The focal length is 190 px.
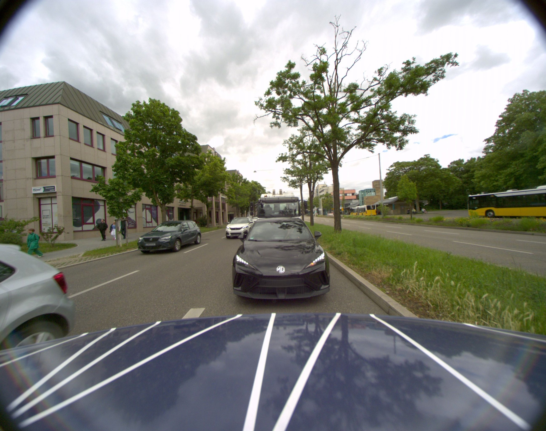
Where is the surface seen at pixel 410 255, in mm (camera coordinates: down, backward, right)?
(1194, -6042, 4302)

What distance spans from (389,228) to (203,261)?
18854 mm

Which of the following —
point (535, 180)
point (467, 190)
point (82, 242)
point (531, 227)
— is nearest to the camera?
point (531, 227)

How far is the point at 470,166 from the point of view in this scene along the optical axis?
5396 cm

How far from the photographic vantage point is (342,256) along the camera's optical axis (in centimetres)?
641

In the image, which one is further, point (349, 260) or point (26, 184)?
point (26, 184)

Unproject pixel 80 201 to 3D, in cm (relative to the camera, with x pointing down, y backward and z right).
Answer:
(-146, -1696, -1709)

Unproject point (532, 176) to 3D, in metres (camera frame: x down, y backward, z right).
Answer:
(-4.78, -22.10, 29.78)

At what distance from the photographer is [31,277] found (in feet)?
6.65

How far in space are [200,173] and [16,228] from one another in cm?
1415

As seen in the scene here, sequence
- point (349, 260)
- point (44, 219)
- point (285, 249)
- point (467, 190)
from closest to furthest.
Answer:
1. point (285, 249)
2. point (349, 260)
3. point (44, 219)
4. point (467, 190)

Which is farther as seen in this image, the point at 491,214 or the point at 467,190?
the point at 467,190

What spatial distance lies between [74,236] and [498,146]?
47162 millimetres

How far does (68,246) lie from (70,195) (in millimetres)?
5529

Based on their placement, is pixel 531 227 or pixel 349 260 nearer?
pixel 349 260

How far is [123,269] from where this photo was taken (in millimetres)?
6803

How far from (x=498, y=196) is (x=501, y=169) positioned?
24.5 feet

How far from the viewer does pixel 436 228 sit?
17.6 meters

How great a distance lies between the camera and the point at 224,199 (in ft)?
143

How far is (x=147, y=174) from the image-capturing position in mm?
17937

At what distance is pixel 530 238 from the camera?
10.6 meters

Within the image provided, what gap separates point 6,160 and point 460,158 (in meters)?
86.2

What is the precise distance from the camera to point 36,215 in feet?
51.5
